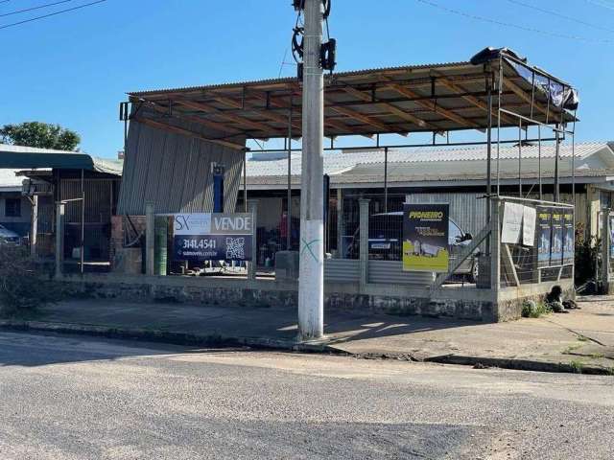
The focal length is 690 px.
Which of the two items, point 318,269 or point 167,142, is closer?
point 318,269

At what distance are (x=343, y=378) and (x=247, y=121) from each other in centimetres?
1186

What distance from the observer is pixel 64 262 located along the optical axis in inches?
707

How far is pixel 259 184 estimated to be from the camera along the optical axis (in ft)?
85.7

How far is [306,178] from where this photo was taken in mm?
11336

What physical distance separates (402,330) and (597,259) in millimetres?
8359

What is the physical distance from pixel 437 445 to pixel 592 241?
17.0 m

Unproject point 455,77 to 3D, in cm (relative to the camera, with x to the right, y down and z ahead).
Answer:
(315, -325, 1469)

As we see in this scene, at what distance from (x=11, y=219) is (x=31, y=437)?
83.5 ft

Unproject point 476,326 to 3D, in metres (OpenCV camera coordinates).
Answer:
(3.04, 1.73, 12.40)

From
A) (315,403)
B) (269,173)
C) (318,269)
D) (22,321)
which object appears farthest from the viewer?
(269,173)

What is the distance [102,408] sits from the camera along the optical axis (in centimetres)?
684

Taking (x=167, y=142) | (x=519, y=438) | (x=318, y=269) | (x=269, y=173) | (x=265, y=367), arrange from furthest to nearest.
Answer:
(x=269, y=173) > (x=167, y=142) > (x=318, y=269) > (x=265, y=367) > (x=519, y=438)

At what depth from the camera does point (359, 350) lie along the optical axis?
10664 millimetres

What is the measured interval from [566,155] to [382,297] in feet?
44.3

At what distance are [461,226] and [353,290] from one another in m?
9.76

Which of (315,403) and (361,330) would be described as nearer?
(315,403)

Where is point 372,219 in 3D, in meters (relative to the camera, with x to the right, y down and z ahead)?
(1.39, -0.21, 14.66)

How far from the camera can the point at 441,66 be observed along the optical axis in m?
13.8

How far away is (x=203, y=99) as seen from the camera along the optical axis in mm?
16828

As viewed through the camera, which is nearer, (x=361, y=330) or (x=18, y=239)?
(x=361, y=330)

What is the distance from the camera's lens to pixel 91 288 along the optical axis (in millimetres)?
16969

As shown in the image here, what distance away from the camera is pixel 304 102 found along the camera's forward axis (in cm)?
1134
